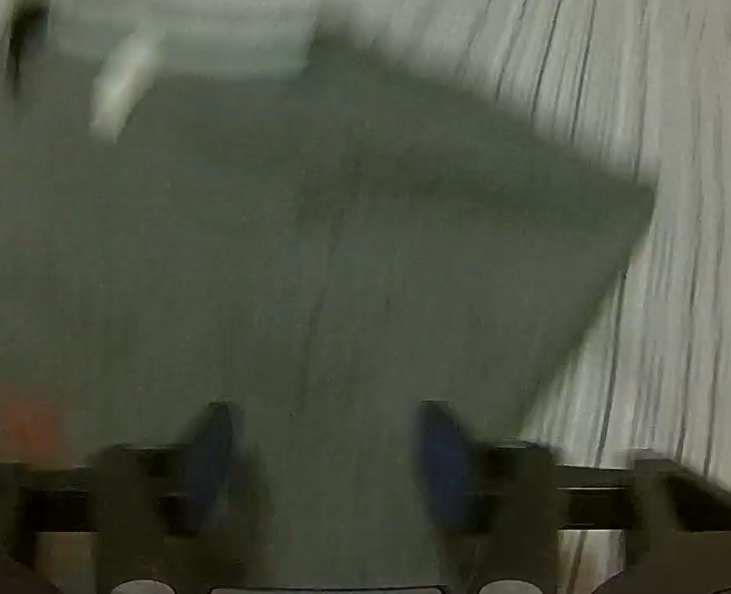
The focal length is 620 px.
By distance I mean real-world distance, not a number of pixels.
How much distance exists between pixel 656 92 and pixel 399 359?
162 mm

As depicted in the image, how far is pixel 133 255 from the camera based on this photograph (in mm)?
205

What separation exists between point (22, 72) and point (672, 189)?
12.59 inches

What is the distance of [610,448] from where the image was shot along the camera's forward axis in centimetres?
15.4

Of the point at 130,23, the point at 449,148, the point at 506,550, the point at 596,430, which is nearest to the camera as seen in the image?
the point at 506,550

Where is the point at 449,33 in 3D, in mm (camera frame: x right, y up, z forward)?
(39, 119, 264)

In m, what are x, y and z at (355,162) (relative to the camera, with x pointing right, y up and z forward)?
(-0.003, 0.049, 0.223)

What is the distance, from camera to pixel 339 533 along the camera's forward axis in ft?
0.493

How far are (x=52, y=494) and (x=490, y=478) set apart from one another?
0.207 ft

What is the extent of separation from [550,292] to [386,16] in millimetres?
167

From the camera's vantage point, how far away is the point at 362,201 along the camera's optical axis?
0.212 metres

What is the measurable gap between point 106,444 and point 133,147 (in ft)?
0.419

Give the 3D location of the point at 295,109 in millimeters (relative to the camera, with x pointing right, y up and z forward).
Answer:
(-28, 75, 241)

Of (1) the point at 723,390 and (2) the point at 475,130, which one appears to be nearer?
(1) the point at 723,390

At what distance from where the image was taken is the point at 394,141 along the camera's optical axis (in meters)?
0.227

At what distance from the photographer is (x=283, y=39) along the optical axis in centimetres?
27.1

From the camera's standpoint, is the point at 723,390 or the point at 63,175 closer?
the point at 723,390

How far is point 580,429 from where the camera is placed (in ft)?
0.518

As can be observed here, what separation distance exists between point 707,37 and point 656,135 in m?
0.093

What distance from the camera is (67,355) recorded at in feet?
0.601

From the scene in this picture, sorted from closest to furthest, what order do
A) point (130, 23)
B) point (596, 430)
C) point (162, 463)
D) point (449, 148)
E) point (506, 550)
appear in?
point (506, 550) < point (162, 463) < point (596, 430) < point (449, 148) < point (130, 23)

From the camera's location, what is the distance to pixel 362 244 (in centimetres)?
20.1

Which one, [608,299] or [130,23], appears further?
[130,23]
